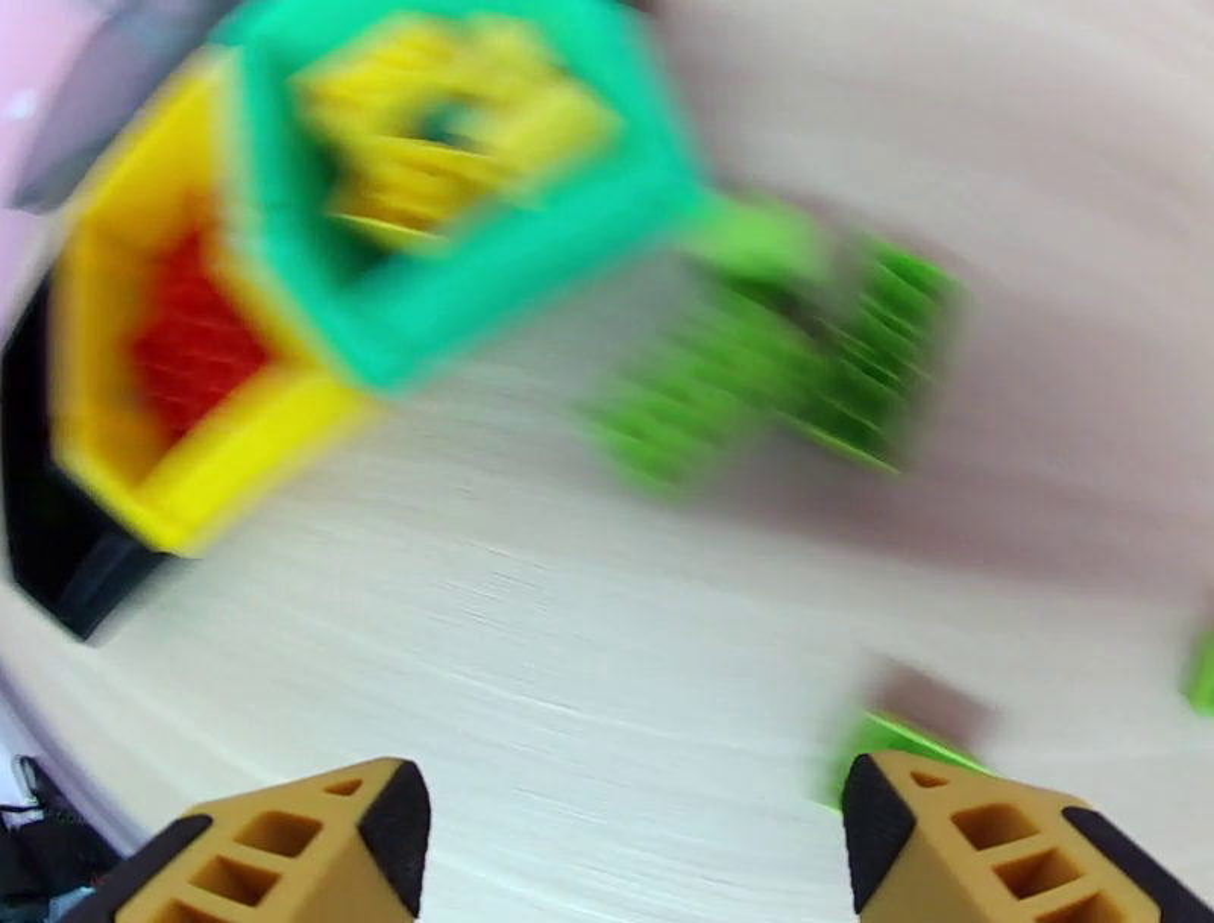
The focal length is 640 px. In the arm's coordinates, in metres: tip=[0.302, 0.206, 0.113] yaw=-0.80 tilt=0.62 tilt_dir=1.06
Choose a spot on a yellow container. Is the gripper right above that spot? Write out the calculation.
Yellow container: at (175, 492)
Going straight down, the gripper lands at: (701, 673)
Gap right in the image ~ -0.190 m
Gap up in the image ~ 0.057 m
Image right, in the arm's axes = (cos(yaw), sin(yaw)) = (cos(-0.80), sin(-0.80)) = (0.697, -0.717)
Image up, in the arm's axes = (-sin(yaw), cos(yaw)) = (0.717, 0.697)
Move = gap right * image right + gap up * image up = -0.190 * (0.697, -0.717) + 0.057 * (0.717, 0.697) = (-0.092, 0.176) m
Target = tip + move = (0.302, 0.206) + (-0.092, 0.176) = (0.210, 0.382) m
Distance to move = sqrt((-0.092)**2 + 0.176**2) = 0.199 m
Lined up (within 0.02 m)? 0.199 >= 0.02, so no
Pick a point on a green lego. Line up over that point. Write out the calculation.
Green lego: at (879, 732)
Going straight down, the gripper lands at: (701, 673)
Gap right in the image ~ 0.053 m
Gap up in the image ~ -0.015 m
Image right, in the arm's axes = (cos(yaw), sin(yaw)) = (cos(-0.80), sin(-0.80)) = (0.697, -0.717)
Image up, in the arm's axes = (-sin(yaw), cos(yaw)) = (0.717, 0.697)
Move = gap right * image right + gap up * image up = 0.053 * (0.697, -0.717) + (-0.015) * (0.717, 0.697) = (0.026, -0.048) m
Target = tip + move = (0.302, 0.206) + (0.026, -0.048) = (0.328, 0.158) m
Distance to move = sqrt(0.026**2 + (-0.048)**2) = 0.055 m
Lined up already (within 0.02 m)? 0.055 >= 0.02, so no
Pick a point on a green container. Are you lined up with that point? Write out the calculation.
Green container: at (389, 311)
Going straight down, the gripper lands at: (701, 673)
Gap right in the image ~ -0.086 m
Gap up in the image ~ 0.108 m
Image right, in the arm's axes = (cos(yaw), sin(yaw)) = (cos(-0.80), sin(-0.80)) = (0.697, -0.717)
Image up, in the arm's axes = (-sin(yaw), cos(yaw)) = (0.717, 0.697)
Move = gap right * image right + gap up * image up = -0.086 * (0.697, -0.717) + 0.108 * (0.717, 0.697) = (0.017, 0.137) m
Target = tip + move = (0.302, 0.206) + (0.017, 0.137) = (0.319, 0.343) m
Distance to move = sqrt(0.017**2 + 0.137**2) = 0.138 m
Lined up (within 0.02 m)? 0.138 >= 0.02, so no
